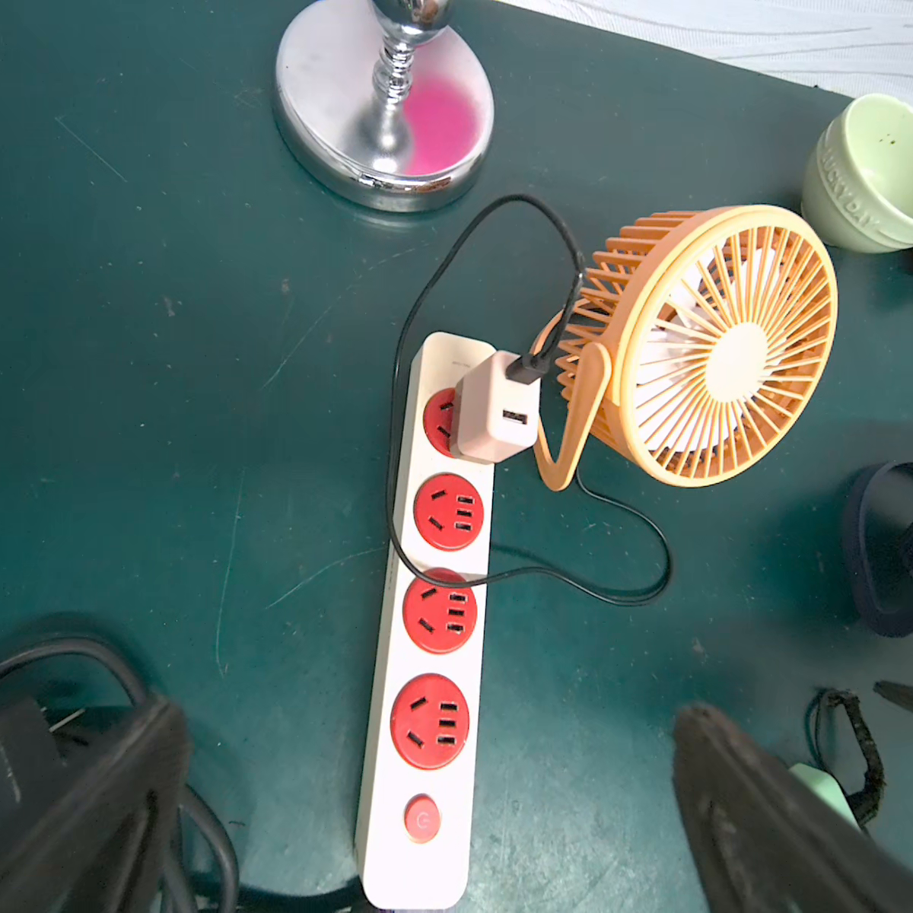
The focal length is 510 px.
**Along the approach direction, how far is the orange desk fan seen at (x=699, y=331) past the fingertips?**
6.6 inches.

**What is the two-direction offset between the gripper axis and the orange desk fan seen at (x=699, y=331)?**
4.8 inches to the right and 1.0 inches up.

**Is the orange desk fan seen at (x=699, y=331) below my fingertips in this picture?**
No.

